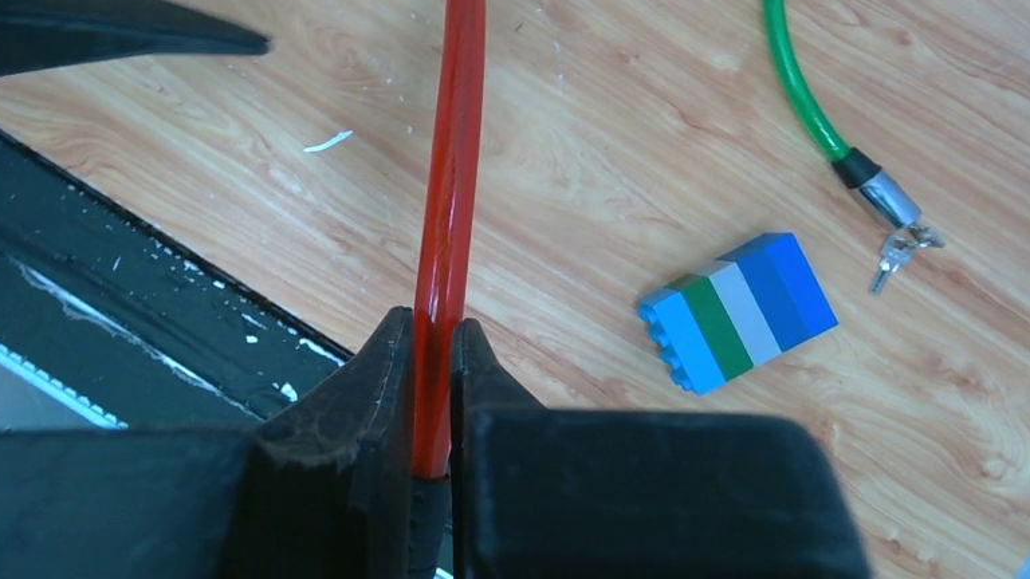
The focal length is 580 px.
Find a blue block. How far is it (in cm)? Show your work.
Pixel: (663, 310)
Edges: (654, 292), (705, 393)
Size in the image = √((705 − 654)² + (393 − 292)²) = 113 px
Actual size ≈ 6.8 cm
Depth = focal length × actual size ÷ size in the image = 580 × 6.8 ÷ 113 = 34.9 cm
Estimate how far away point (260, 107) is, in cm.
38.1
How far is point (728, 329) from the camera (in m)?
0.349
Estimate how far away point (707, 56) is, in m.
0.374
